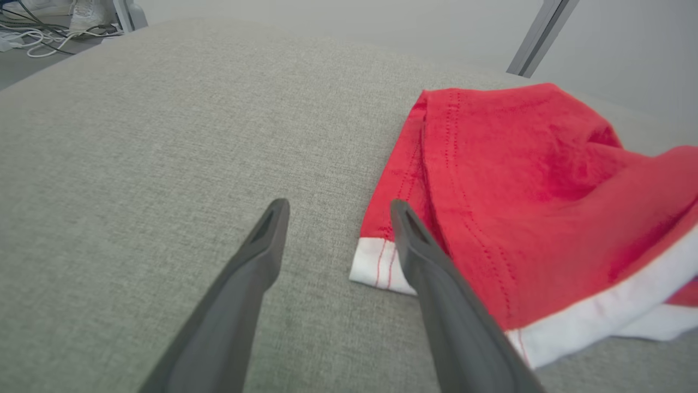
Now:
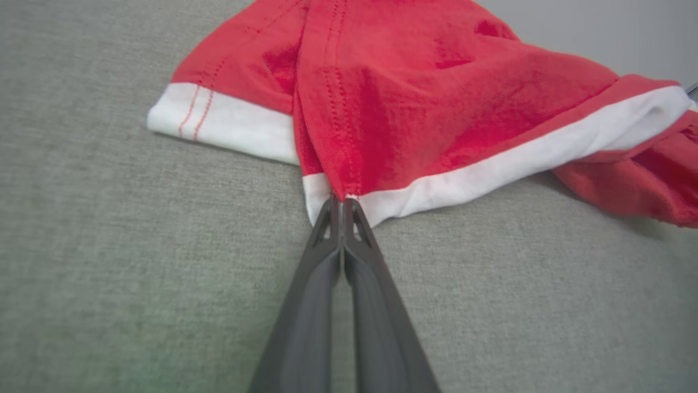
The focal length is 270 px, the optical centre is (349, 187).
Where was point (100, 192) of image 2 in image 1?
[332, 321]
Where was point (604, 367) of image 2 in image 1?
out of view
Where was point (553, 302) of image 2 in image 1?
out of view
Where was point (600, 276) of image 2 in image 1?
out of view
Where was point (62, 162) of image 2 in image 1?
[305, 290]
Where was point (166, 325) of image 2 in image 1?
out of view
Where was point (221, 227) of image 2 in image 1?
[423, 370]
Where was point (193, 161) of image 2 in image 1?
[395, 298]
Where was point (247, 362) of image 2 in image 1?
out of view
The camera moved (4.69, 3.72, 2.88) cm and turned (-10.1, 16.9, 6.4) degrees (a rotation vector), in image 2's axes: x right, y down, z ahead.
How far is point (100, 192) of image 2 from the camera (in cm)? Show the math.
In image 1: (332, 321)
Lens distortion: too large to triangulate
Estimated depth ≈ 8.6 cm
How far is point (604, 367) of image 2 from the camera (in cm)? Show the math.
In image 1: out of view, so can't triangulate
Estimated depth ≈ 11.1 cm
